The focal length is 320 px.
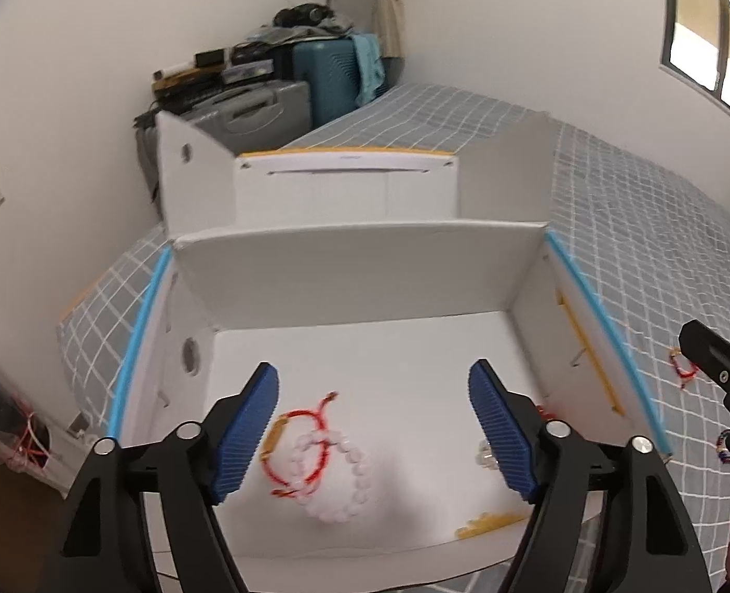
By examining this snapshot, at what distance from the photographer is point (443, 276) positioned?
0.946 feet

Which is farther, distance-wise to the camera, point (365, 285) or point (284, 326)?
point (284, 326)

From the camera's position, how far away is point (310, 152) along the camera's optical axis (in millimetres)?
431

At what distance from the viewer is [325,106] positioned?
0.819m

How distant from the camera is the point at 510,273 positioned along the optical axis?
294mm

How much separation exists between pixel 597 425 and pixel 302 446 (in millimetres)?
241

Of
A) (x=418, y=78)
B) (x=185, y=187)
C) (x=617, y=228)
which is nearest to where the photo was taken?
(x=185, y=187)

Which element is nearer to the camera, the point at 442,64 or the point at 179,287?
the point at 179,287

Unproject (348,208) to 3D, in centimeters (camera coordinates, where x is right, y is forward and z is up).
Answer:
(-2.5, 45.4, 12.9)

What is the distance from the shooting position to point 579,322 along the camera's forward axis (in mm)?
219

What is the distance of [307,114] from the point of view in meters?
0.792

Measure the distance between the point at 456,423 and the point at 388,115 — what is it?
87.9 cm

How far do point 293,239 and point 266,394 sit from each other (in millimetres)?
161

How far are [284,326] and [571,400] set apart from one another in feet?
0.931

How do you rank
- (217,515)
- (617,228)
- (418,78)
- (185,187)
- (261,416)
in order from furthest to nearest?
(418,78)
(617,228)
(185,187)
(217,515)
(261,416)

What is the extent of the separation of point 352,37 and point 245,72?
1.305 ft

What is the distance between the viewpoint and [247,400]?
0.087m

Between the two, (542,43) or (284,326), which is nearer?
(284,326)

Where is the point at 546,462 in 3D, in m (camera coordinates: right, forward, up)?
(0.045, 0.062, -0.042)

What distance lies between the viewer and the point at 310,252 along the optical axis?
0.252 metres

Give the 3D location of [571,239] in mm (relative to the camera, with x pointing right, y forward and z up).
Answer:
(363, 471, 99)

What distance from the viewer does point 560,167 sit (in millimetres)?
687
